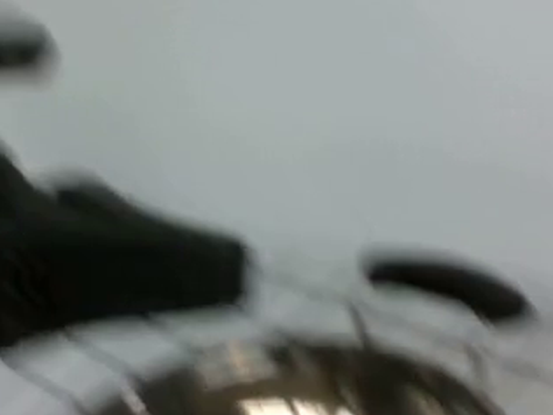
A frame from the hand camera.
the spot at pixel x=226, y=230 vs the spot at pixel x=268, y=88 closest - the spot at pixel x=268, y=88
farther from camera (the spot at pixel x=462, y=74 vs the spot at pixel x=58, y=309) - the spot at pixel x=462, y=74
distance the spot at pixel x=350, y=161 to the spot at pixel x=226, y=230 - 16 centimetres
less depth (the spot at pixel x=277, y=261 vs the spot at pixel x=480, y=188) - the spot at pixel x=480, y=188
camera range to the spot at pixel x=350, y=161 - 65 centimetres
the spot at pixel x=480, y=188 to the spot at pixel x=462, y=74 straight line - 7 centimetres
